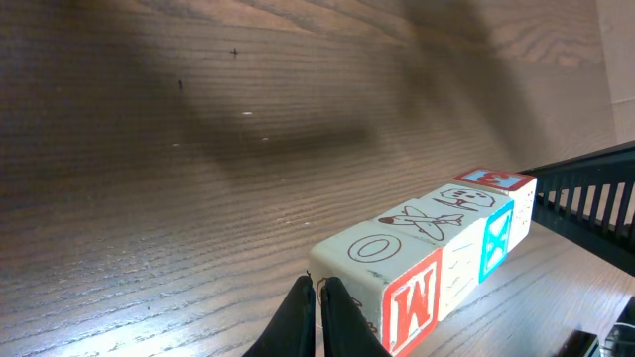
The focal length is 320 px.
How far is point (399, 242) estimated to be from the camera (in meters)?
0.103

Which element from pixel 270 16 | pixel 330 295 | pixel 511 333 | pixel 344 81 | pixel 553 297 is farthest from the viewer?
pixel 553 297

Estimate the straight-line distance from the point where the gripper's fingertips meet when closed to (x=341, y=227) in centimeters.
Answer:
12.8

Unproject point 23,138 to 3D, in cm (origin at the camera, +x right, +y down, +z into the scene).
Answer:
(-12.0, -1.6, 12.9)

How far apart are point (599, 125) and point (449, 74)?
0.498 m

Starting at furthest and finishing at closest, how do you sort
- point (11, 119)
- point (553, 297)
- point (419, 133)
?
point (553, 297)
point (419, 133)
point (11, 119)

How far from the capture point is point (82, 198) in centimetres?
13.9

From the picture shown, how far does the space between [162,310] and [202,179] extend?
67 millimetres

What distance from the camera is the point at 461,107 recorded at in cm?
32.2

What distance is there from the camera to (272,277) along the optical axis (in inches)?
7.45

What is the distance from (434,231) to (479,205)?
3.1 cm

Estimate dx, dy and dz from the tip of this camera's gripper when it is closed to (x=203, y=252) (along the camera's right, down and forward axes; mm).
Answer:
(-60, 5, 72)

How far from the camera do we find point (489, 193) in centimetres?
13.8

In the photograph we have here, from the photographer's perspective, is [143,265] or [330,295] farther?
[143,265]

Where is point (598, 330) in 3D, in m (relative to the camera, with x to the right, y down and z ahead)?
(0.453, 0.247, 0.520)

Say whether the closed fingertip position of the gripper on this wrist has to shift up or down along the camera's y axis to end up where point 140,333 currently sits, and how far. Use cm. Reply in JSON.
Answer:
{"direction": "down", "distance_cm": 3.8}

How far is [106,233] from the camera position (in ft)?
0.469

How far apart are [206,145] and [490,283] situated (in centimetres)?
31.2

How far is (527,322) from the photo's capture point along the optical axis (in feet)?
1.232

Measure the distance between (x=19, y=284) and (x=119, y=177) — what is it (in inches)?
2.13

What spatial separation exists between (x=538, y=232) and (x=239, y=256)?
399 millimetres

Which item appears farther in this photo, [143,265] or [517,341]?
[517,341]

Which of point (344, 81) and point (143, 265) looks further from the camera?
point (344, 81)

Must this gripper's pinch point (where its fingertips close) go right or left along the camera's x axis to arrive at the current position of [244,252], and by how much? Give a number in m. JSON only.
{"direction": "left", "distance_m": 0.041}

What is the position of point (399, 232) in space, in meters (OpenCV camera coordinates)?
(0.027, 0.018, 0.109)

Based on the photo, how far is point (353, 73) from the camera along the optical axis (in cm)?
23.9

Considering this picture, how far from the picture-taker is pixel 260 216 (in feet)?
0.615
